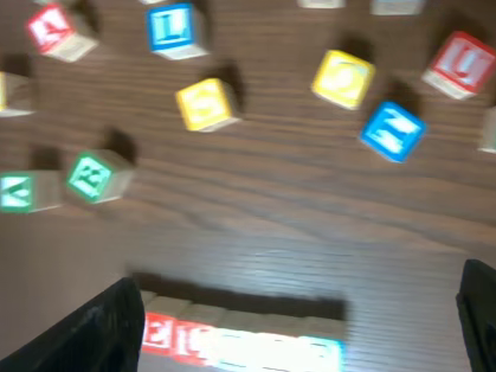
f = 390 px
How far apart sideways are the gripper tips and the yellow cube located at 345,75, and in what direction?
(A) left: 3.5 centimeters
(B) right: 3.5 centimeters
B
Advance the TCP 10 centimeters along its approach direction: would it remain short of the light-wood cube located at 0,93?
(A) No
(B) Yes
B
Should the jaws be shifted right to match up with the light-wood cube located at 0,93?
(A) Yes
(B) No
B
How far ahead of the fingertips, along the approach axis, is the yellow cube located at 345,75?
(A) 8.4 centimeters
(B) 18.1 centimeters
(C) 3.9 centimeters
B
